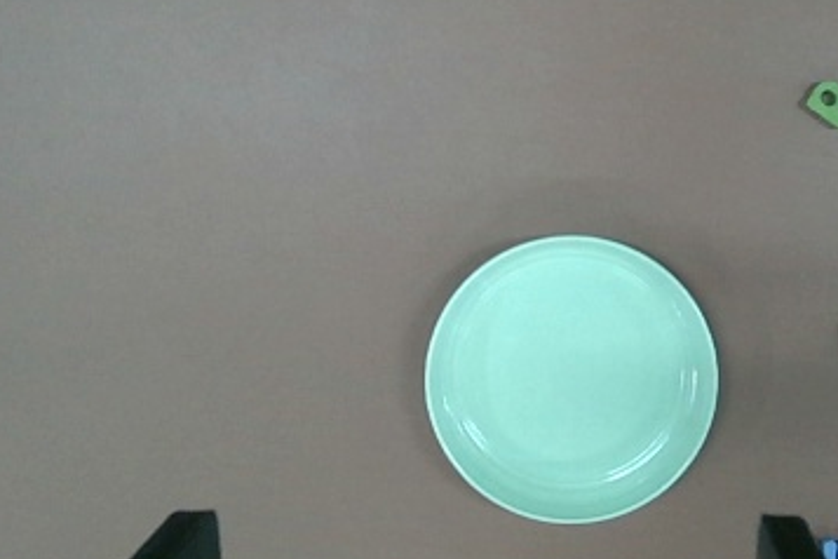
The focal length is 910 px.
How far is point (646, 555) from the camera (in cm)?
65.5
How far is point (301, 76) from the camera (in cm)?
63.3
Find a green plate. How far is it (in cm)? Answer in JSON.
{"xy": [571, 376], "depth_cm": 64.2}
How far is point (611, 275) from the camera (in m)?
0.64
